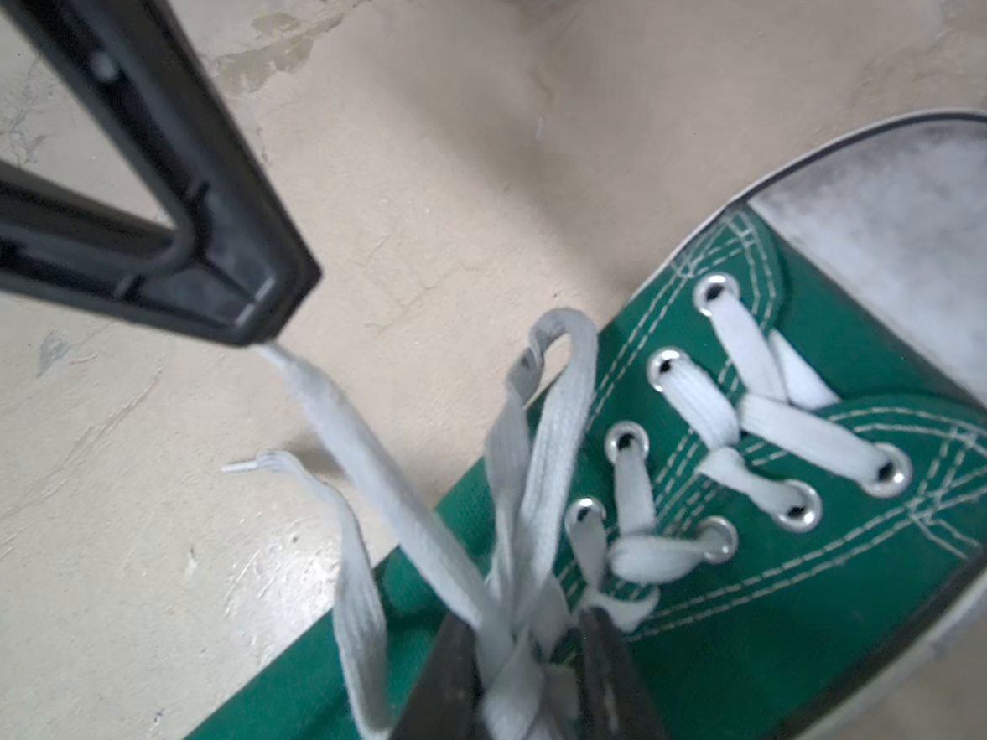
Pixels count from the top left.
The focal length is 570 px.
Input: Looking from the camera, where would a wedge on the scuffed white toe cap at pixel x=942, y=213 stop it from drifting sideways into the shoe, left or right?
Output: left
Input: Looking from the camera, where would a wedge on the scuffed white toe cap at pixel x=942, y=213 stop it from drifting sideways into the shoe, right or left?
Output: left
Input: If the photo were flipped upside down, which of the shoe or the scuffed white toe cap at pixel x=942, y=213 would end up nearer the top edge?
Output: the shoe
